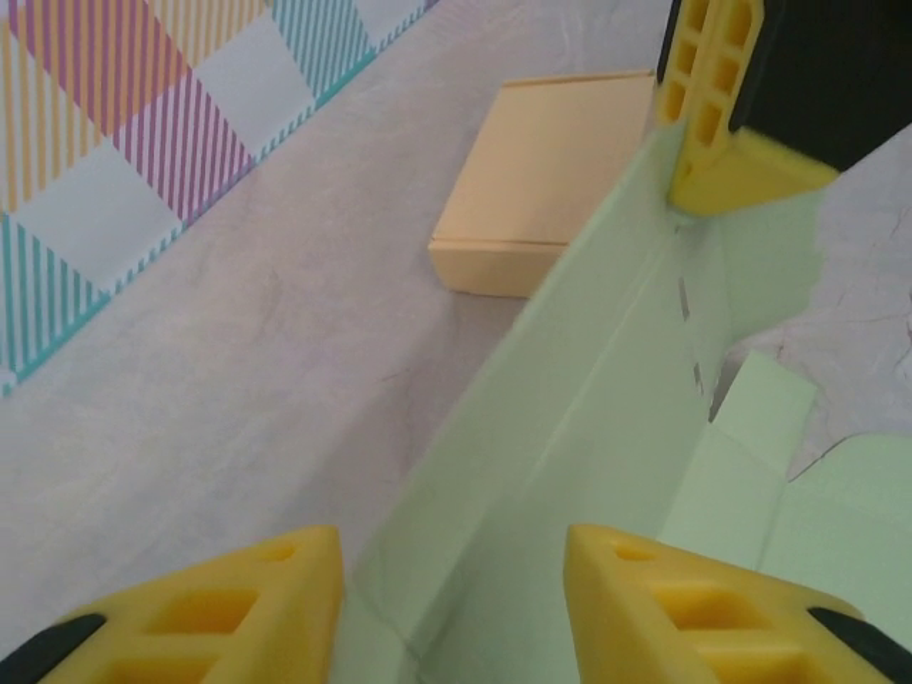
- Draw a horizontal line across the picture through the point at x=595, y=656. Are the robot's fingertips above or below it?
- above
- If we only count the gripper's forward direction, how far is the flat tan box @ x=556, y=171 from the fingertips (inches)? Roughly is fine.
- 10in
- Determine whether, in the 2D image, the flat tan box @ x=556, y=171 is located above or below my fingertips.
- above
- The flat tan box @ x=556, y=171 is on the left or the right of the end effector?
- right
